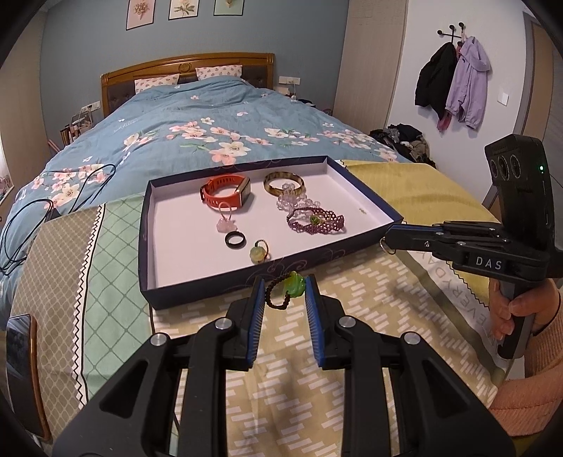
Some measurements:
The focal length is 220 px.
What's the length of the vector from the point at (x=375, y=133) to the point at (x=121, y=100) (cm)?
241.8 centimeters.
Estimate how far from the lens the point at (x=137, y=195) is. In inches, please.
10.8 inches.
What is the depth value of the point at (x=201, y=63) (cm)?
153.5 centimeters.
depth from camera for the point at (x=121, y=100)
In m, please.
1.373 meters.
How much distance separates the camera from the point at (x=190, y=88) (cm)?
143.9 centimeters.
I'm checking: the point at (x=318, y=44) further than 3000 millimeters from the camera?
No.
